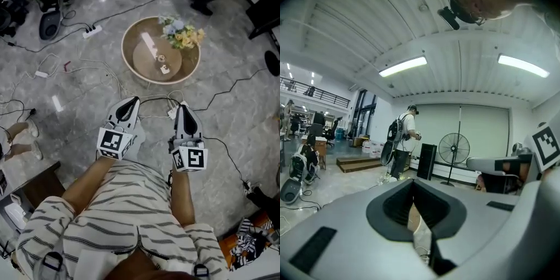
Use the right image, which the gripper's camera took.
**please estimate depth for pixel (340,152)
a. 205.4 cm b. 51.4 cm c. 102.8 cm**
a

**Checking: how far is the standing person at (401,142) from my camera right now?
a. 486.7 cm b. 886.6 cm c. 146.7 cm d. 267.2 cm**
c

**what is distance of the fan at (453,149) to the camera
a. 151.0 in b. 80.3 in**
b

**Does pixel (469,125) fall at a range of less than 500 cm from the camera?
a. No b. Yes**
b

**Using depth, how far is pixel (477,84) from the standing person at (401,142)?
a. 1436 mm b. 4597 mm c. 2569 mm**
c

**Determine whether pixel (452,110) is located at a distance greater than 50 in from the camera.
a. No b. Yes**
b

